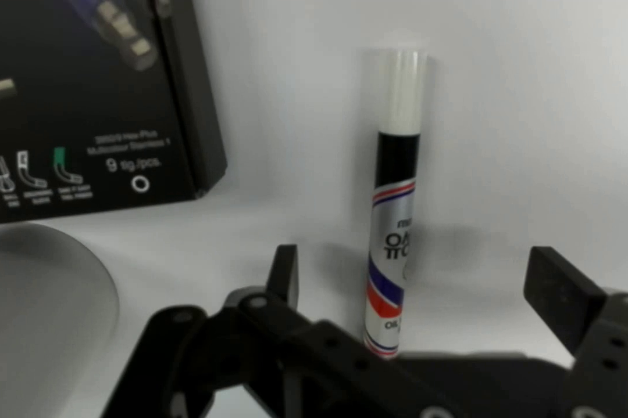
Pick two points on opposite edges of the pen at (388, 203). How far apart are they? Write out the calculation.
Physical size ≈ 1.5 cm
Opposite edges: (372, 202), (413, 205)
Apparent size = √((413 - 372)² + (205 - 202)²) = 41 px
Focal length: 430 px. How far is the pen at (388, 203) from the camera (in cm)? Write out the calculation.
Distance from the camera = focal length · physical size / apparent size = 430 · 1.5 / 41 = 15.7 cm
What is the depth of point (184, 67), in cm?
12.4
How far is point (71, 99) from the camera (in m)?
0.12
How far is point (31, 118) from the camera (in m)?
0.12
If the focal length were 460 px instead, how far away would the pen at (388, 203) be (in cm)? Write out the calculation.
Distance from the camera = focal length · physical size / apparent size = 460 · 1.5 / 41 = 16.8 cm
